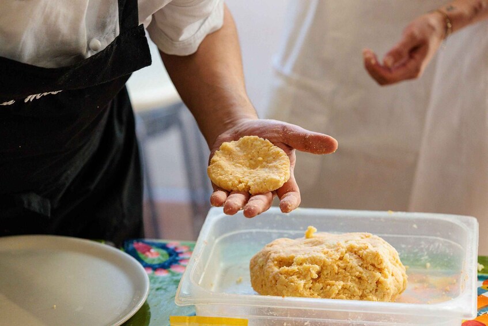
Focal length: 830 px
How far is the clear plastic container @ column 408, row 233 from me, looking through this camera?
Options: 154cm | 73cm | 106cm | 50cm
=> 106cm
The spot at pixel column 222, row 183 vs the gold bracelet @ column 447, row 23: is the first one farther from the camera?
Options: No | Yes
=> No
How far would I have to move to get from the clear plastic container @ column 408, row 233 to the gold bracelet @ column 447, row 23 in a straight line?
Options: 41cm | 22cm
=> 41cm
dist the spot at pixel column 341, row 272 to the spot at pixel column 279, row 140?
Options: 17cm | 64cm | 33cm
=> 17cm
Not the pixel distance, the real one: how far is the spot at pixel column 62, row 128 from the spot at pixel column 222, row 183?
Options: 44cm | 20cm | 4cm | 10cm
=> 20cm
